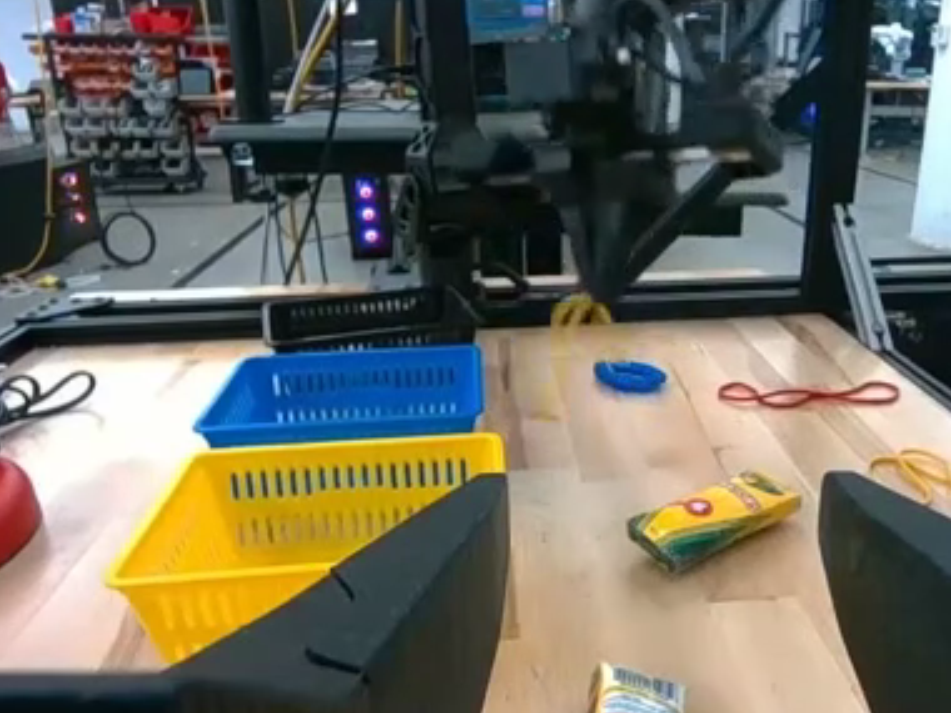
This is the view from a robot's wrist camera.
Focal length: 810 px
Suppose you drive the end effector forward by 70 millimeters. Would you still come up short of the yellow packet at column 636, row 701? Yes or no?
yes
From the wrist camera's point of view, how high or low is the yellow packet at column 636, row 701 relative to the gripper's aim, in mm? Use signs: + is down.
156
